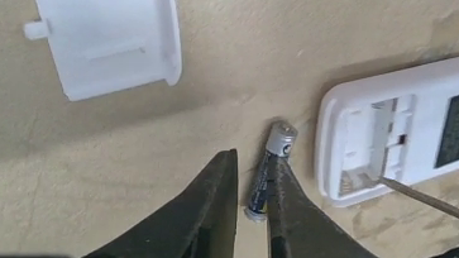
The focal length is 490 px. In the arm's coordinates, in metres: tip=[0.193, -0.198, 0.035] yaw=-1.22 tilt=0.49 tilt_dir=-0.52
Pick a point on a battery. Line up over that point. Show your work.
Battery: at (283, 134)
Going straight down, the gripper lands at: (220, 109)
Offset right in the picture ~ 0.023 m
Offset up in the picture ~ -0.015 m
Picture right, in the arm's axes = (cos(yaw), sin(yaw)) = (cos(-1.22), sin(-1.22)) = (0.344, -0.939)
Picture up, in the arm's axes = (-sin(yaw), cos(yaw)) = (0.939, 0.344)
Move = offset right * picture right + offset up * picture up = 0.023 * (0.344, -0.939) + (-0.015) * (0.939, 0.344) = (-0.006, -0.027) m
Goal = tip + move = (0.193, -0.198) + (-0.006, -0.027) = (0.187, -0.225) m
Distance to move = sqrt((-0.006)**2 + (-0.027)**2) = 0.028 m
Lined up before the move (within 0.02 m)? 0.028 >= 0.02, so no
